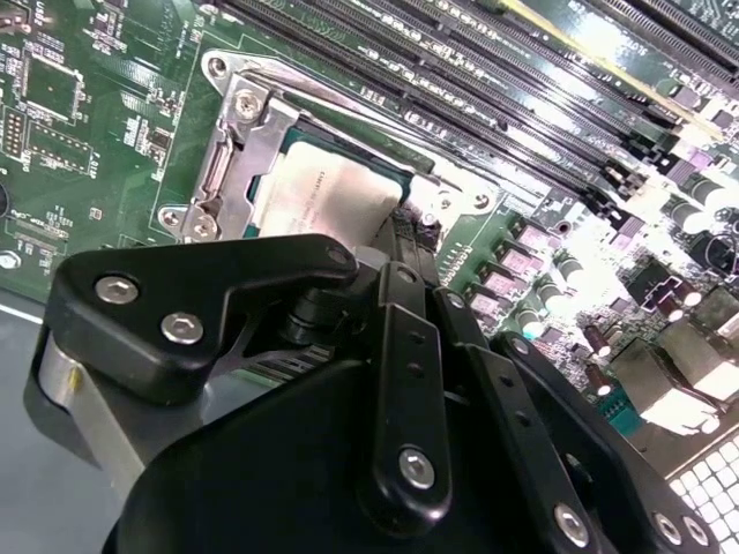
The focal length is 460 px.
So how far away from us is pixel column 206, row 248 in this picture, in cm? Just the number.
9.1
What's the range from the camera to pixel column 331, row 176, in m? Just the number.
0.146
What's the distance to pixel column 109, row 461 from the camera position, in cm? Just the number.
6.7
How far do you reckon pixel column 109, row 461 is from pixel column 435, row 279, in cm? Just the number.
9.2
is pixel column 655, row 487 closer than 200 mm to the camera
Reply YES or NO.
YES.
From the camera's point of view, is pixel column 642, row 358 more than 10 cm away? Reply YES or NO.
YES.
